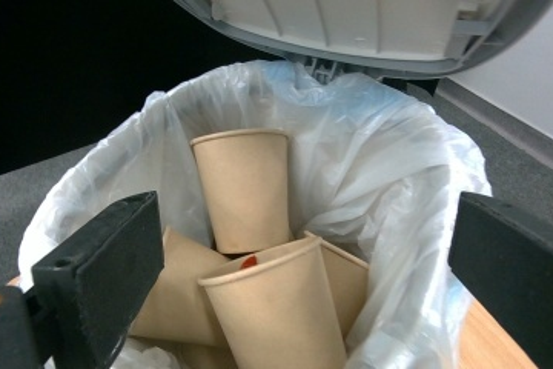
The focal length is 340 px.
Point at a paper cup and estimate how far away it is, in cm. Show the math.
Pixel: (240, 157)
Opposite edges: (206, 199), (285, 179)
Span in pixels = √((285 − 206)² + (199 − 179)²) = 81 px
Actual span ≈ 5.8 cm
Depth = focal length × actual span ÷ span in pixels = 340 × 5.8 ÷ 81 = 24.3 cm
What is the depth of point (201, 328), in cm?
19.2
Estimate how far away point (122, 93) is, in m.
1.094
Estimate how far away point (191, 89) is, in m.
0.236
